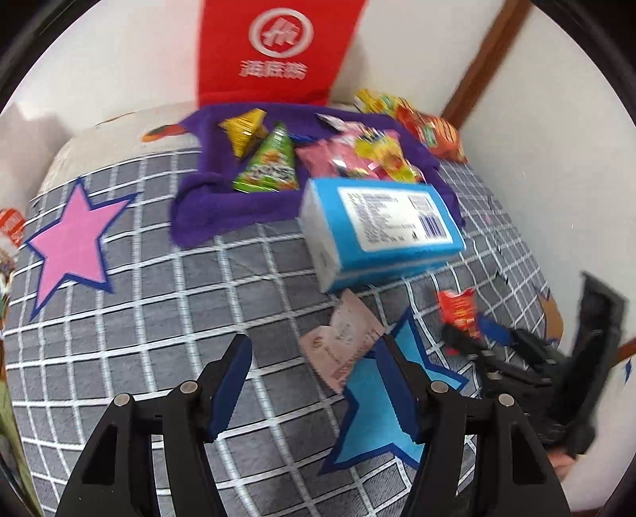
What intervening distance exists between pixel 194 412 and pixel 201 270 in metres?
0.153

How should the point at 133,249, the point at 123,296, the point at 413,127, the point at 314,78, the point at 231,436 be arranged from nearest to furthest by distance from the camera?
the point at 231,436
the point at 123,296
the point at 133,249
the point at 314,78
the point at 413,127

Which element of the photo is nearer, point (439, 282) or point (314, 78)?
point (439, 282)

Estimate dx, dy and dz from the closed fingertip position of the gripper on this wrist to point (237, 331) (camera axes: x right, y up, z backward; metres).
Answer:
(-0.059, -0.009, -0.051)

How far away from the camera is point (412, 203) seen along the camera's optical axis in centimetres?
22.0

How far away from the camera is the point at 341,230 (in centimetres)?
18.2

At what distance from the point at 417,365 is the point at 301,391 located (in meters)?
0.111

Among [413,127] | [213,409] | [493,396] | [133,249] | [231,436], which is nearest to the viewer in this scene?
[213,409]

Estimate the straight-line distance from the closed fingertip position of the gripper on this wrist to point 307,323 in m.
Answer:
0.070

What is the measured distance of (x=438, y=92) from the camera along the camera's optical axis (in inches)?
19.18

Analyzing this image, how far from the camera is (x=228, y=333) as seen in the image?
0.178 metres

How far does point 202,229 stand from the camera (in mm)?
202

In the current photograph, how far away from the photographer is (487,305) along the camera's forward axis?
0.267 m

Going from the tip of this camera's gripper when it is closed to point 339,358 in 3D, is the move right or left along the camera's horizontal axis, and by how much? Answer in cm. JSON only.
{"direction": "right", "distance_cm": 2.0}

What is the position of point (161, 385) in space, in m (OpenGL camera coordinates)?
(-0.114, -0.082, -0.144)

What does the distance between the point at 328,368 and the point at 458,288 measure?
0.669ft

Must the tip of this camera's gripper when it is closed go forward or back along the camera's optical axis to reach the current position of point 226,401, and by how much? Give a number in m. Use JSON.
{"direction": "back", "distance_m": 0.054}

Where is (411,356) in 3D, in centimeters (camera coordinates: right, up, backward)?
(9.2, -7.5, -20.9)

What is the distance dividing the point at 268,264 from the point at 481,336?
226 millimetres

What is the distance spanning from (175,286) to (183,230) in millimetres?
51

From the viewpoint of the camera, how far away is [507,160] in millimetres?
461

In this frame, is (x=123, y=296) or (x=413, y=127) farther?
(x=413, y=127)

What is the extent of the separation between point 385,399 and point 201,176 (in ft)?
0.819

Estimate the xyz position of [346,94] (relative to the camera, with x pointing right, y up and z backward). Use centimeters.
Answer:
(7.5, 41.9, -44.8)

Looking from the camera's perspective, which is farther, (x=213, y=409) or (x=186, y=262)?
(x=186, y=262)

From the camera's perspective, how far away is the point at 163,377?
148mm

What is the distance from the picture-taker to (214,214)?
197 mm
